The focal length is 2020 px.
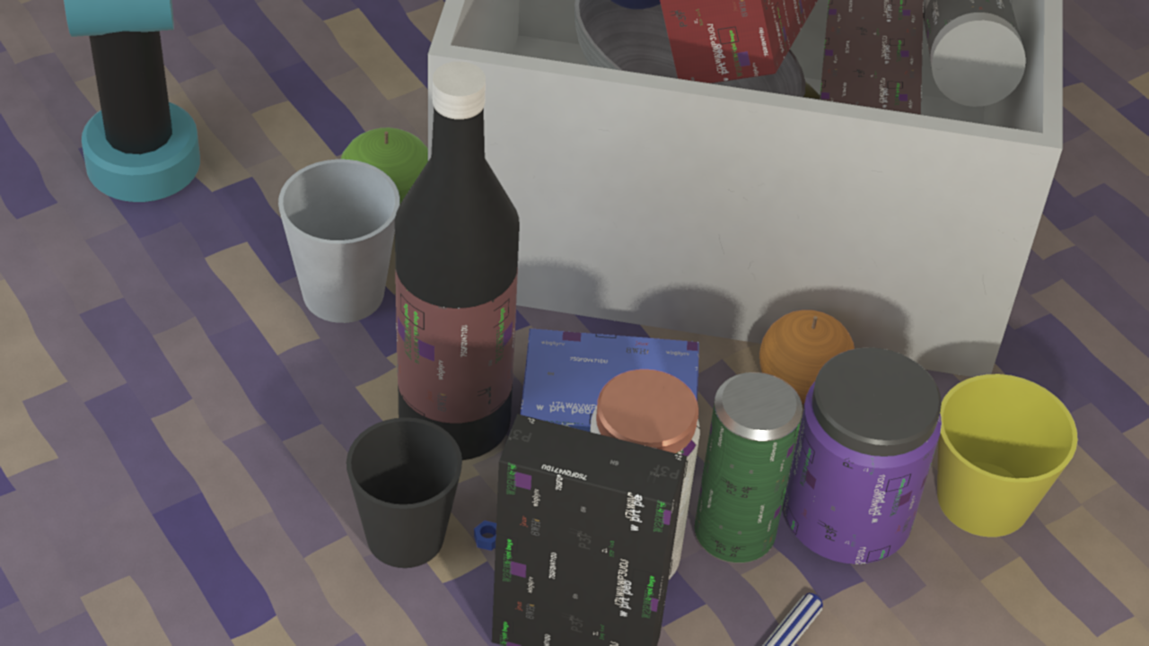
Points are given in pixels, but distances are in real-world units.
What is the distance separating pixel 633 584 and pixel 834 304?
1.021 ft

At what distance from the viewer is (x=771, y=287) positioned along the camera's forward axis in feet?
4.53

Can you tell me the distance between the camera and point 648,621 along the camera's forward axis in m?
1.18

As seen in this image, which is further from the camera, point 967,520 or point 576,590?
point 967,520

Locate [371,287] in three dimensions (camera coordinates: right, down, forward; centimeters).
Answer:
(-14.0, -2.4, 139.4)

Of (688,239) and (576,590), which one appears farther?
(688,239)

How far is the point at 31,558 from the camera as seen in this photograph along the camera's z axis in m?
1.27

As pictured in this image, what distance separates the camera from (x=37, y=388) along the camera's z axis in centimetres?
136.1

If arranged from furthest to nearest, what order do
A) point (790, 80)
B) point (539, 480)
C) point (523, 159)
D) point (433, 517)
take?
point (790, 80), point (523, 159), point (433, 517), point (539, 480)

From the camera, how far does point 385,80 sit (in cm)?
158.9

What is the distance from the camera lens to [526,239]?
4.542 ft

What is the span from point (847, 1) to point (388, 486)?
48.3 centimetres

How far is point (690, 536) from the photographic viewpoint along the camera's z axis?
1.31 metres

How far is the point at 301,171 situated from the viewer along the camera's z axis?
1.38m

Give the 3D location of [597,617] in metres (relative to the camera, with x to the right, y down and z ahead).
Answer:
(0.014, 0.174, 1.194)

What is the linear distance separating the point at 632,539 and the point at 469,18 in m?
0.41

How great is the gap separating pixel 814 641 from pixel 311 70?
630mm
